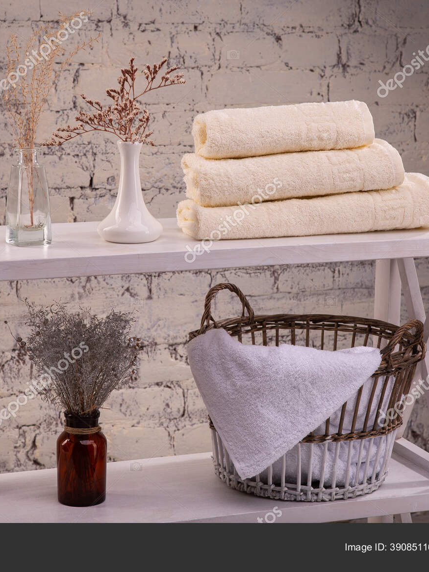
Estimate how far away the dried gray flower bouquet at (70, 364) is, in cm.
124.5
